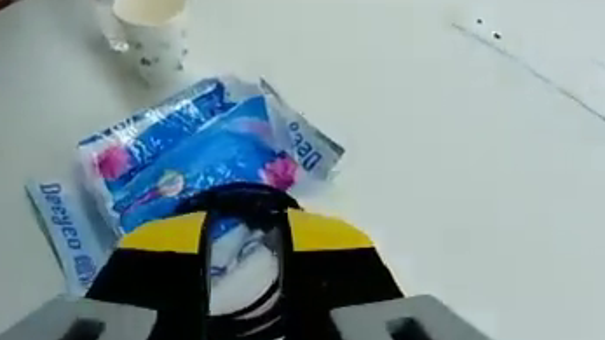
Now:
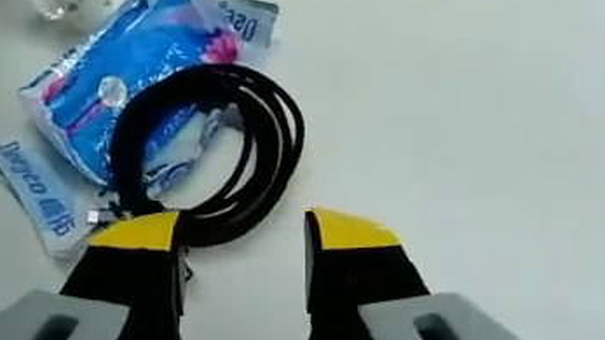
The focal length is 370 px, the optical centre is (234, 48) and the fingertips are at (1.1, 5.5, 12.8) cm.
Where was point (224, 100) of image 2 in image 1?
[269, 223]
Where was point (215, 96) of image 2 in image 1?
[261, 218]
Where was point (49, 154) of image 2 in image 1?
[92, 214]
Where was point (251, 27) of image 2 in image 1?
[314, 159]
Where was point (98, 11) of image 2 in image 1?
[169, 73]
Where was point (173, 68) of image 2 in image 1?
[233, 177]
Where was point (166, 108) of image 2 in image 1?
[216, 216]
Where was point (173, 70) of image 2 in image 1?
[232, 179]
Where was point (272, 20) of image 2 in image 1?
[334, 161]
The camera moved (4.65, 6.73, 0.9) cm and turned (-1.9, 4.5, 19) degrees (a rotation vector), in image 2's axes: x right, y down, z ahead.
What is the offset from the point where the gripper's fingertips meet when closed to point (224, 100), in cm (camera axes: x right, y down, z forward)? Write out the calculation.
In image 1: (269, 223)
Lens distortion: too large to triangulate
Estimated depth ≈ 22.0 cm
Right of the camera = (x − centre x) × depth / focal length = (224 − 234) × 22.0 / 370 = -0.6 cm
Down from the camera = (y − centre y) × depth / focal length = (100 − 48) × 22.0 / 370 = 3.1 cm
Offset = (right, down, depth) − fingertips = (-0.6, 3.1, 22.0) − (1.1, 5.5, 12.8) = (-1.7, -2.4, 9.2) cm
Is that point where the fingertips would close? no
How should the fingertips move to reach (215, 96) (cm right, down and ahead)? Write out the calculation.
In image 1: (261, 218)
Lens distortion: too large to triangulate
Estimated depth ≈ 22.3 cm
Right of the camera = (x − centre x) × depth / focal length = (215 − 234) × 22.3 / 370 = -1.1 cm
Down from the camera = (y − centre y) × depth / focal length = (96 − 48) × 22.3 / 370 = 2.9 cm
Offset = (right, down, depth) − fingertips = (-1.1, 2.9, 22.3) − (1.1, 5.5, 12.8) = (-2.2, -2.6, 9.5) cm
Is that point where the fingertips would close? no
